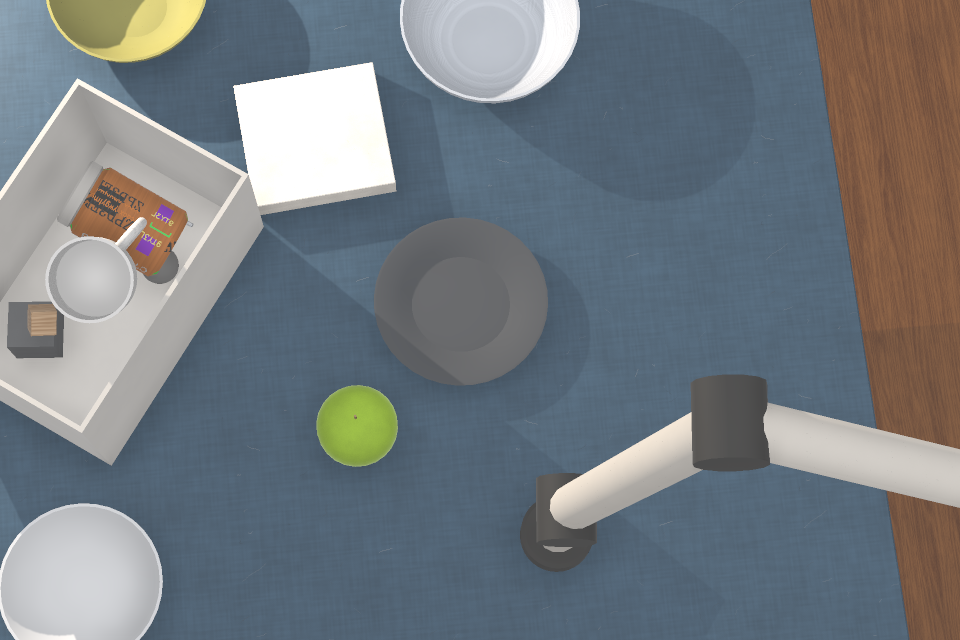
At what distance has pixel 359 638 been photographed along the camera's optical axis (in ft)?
6.344

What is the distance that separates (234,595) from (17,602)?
216mm

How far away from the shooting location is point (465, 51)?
209.5cm

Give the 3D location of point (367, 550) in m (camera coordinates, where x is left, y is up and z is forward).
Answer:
(0.115, -0.236, 1.957)

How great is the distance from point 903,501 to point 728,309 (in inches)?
27.45

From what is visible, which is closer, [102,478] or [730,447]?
[730,447]

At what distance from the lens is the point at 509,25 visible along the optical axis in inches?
82.85

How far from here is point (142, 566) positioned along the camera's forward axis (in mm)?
1930

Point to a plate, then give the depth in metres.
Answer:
(460, 301), 2.022 metres

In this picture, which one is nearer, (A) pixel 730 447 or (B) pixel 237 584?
(A) pixel 730 447

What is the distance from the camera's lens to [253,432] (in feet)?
6.514

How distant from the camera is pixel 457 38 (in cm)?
209.9

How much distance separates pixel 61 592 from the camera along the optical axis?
6.349 feet

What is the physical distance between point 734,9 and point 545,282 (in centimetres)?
38.7

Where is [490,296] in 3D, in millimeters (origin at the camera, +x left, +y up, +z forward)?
(-11, 25, 2024)

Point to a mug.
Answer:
(93,276)

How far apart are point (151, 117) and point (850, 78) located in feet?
3.708

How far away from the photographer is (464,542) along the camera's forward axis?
196.1cm
